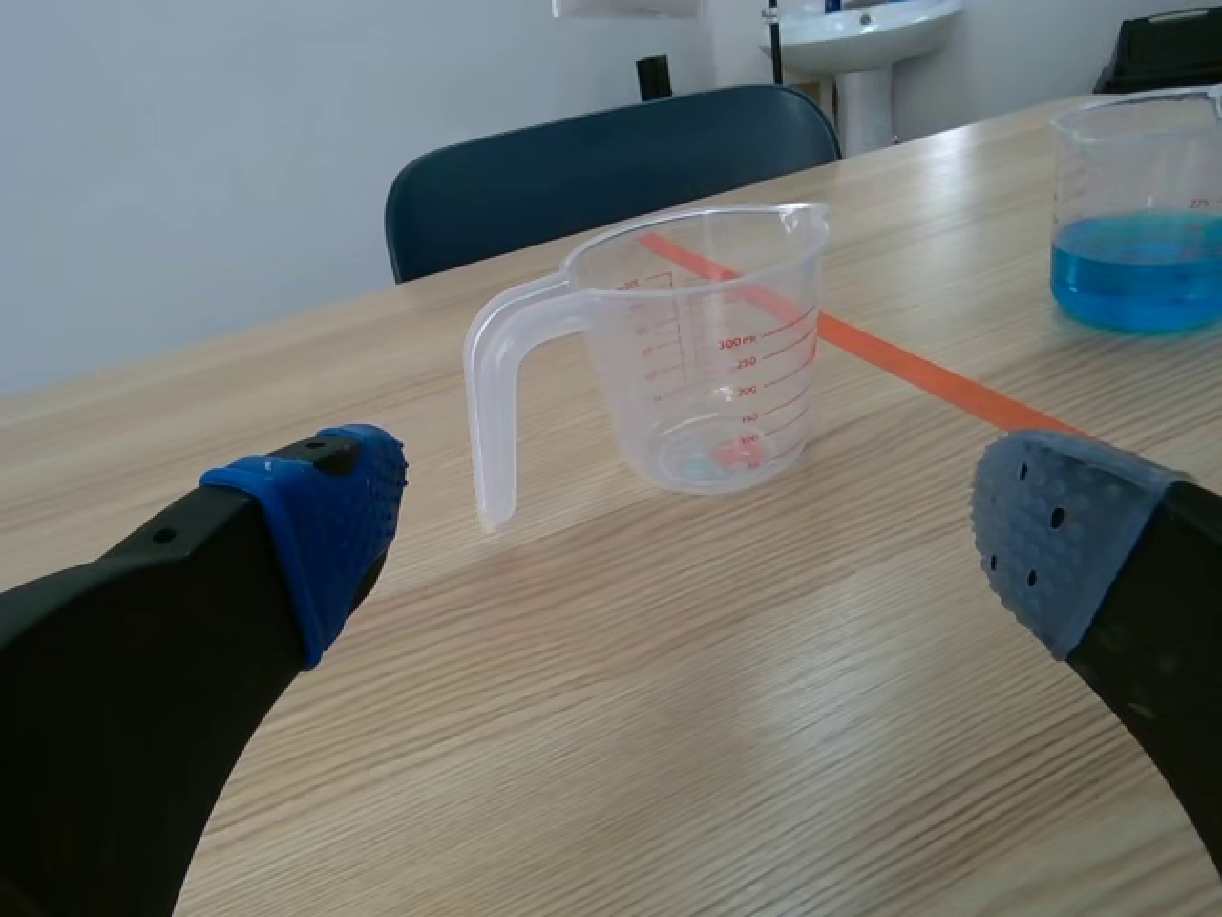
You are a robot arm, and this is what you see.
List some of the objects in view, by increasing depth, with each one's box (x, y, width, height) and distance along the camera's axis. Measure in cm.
clear plastic measuring cup: [464, 204, 365, 325], 23.7 cm
clear plastic measuring cup: [1052, 86, 170, 246], 31.3 cm
dark blue chair: [386, 86, 454, 197], 68.9 cm
white pedestal sink: [781, 0, 181, 155], 154.3 cm
black case: [1096, 8, 126, 86], 165.6 cm

